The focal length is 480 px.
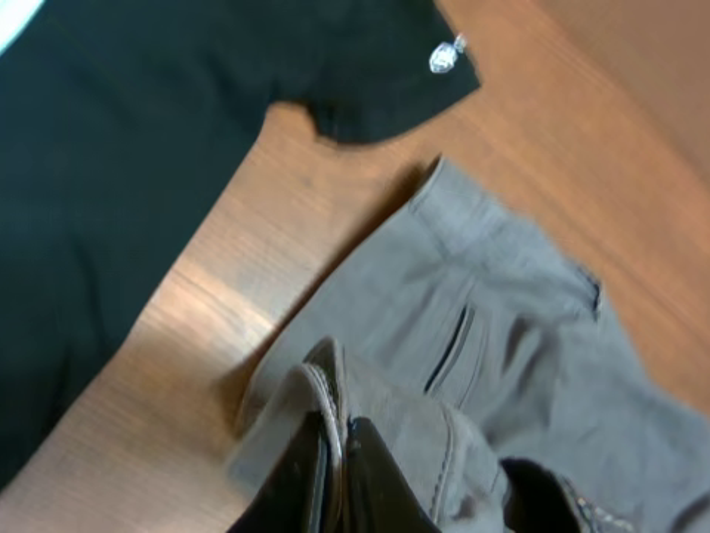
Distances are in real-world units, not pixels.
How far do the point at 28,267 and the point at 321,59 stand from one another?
201 mm

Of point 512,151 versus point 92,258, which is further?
point 512,151

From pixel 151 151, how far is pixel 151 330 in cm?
9.3

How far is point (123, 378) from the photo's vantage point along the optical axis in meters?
0.24

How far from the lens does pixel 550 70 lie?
16.70 inches

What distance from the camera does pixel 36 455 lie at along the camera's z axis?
8.56 inches

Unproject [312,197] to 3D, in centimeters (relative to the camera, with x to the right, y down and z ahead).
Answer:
(-2.7, -4.3, 30.2)

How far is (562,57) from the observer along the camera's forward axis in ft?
1.43

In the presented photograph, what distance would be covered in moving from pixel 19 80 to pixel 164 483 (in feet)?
0.68

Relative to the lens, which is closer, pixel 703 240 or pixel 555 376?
pixel 555 376

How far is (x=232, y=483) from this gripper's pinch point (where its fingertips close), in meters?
0.19

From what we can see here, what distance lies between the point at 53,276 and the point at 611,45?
0.47 meters

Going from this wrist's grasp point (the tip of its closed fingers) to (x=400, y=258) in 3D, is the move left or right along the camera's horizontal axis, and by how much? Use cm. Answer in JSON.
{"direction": "right", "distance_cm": 3.3}

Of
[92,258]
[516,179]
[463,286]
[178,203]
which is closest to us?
[92,258]

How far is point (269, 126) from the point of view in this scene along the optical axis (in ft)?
0.98

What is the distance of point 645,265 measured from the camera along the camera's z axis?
1.422 ft

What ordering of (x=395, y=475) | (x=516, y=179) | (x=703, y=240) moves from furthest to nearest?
(x=703, y=240), (x=516, y=179), (x=395, y=475)

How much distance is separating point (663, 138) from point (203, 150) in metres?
0.45

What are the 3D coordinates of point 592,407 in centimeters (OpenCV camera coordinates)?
(17.0, 10.1, 34.9)

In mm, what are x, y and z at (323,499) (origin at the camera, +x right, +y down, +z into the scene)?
(-5, 35, 71)

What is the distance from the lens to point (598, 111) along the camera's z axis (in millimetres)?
443

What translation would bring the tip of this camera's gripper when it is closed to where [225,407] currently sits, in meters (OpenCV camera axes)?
(-0.066, 0.043, 0.163)

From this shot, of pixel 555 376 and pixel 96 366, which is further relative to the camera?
pixel 555 376

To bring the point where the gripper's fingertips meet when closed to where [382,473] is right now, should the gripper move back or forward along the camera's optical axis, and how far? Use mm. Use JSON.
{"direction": "back", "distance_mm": 26}

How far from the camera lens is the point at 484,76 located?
0.39 metres

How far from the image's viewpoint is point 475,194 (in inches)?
13.43

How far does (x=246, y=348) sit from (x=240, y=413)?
35mm
